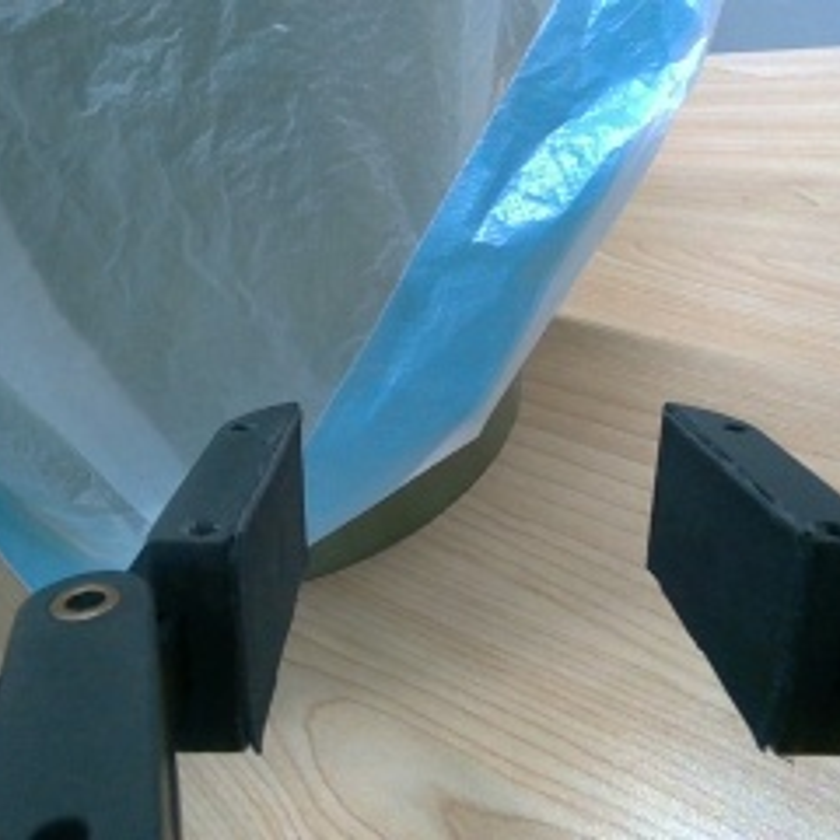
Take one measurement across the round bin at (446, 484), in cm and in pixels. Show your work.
Actual span ≈ 8.2 cm
Edges: (319, 576), (517, 415)
Apparent span = √((517 - 319)² + (576 - 415)²) = 255 px
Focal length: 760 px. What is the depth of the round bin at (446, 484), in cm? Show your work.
Distance from the camera = focal length · actual span / apparent span = 760 · 8.2 / 255 = 24.4 cm
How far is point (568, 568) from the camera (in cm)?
19.9
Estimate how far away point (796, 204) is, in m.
0.32
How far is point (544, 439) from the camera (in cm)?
24.3
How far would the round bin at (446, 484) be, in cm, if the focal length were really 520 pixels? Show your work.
Distance from the camera = focal length · actual span / apparent span = 520 · 8.2 / 255 = 16.7 cm
